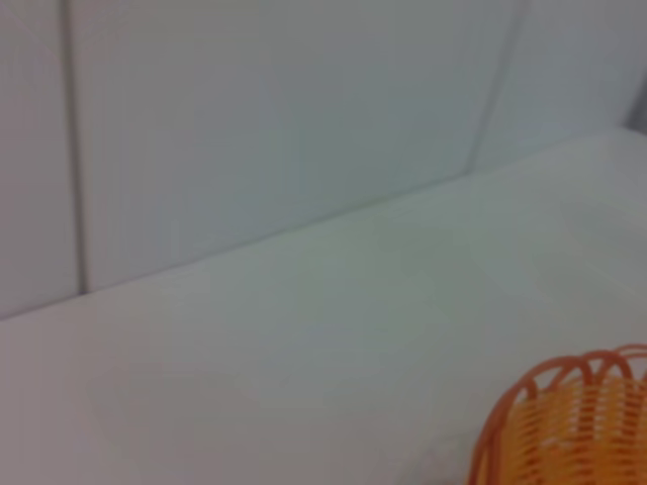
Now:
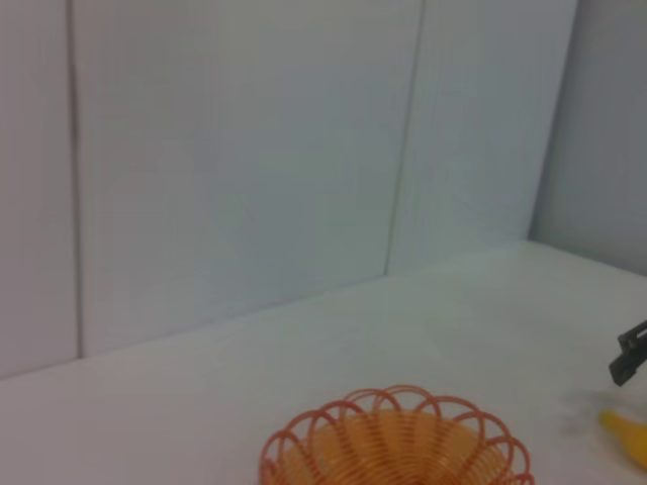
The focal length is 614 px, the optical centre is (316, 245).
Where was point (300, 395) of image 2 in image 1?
[373, 361]
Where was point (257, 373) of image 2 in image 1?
[312, 321]
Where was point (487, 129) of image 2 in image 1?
out of view
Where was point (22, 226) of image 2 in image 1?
out of view
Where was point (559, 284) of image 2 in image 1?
out of view
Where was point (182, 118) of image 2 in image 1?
out of view
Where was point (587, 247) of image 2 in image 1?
out of view
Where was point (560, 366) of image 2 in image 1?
out of view
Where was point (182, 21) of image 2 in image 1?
out of view
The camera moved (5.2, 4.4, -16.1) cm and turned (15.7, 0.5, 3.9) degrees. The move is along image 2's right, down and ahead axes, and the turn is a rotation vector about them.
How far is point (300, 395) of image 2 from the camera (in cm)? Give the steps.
In image 1: (373, 361)
Lens distortion: small
Without the rotation = (373, 361) rotated by (-15.7, -0.5, -3.9) degrees = (387, 545)
Disparity in y = 545 - 395 = 150 px
Pixels from centre = 545 - 245 = 300 px
Depth = (focal length × move down - pixels from centre × move ahead) / disparity = (614 × 4.4 - 300 × (-16.1)) / 150 = (2701.6 - (-4830)) / 150 = 7531.6 / 150 = 50.2 cm
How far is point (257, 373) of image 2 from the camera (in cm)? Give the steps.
In image 1: (312, 321)
Lens distortion: small
Without the rotation = (312, 321) rotated by (-15.7, -0.5, -3.9) degrees = (318, 503)
Disparity in y = 503 - 373 = 130 px
Pixels from centre = 503 - 245 = 258 px
Depth = (focal length × move down - pixels from centre × move ahead) / disparity = (614 × 4.4 - 258 × (-16.1)) / 130 = (2701.6 - (-4153.8)) / 130 = 6855.4 / 130 = 52.7 cm
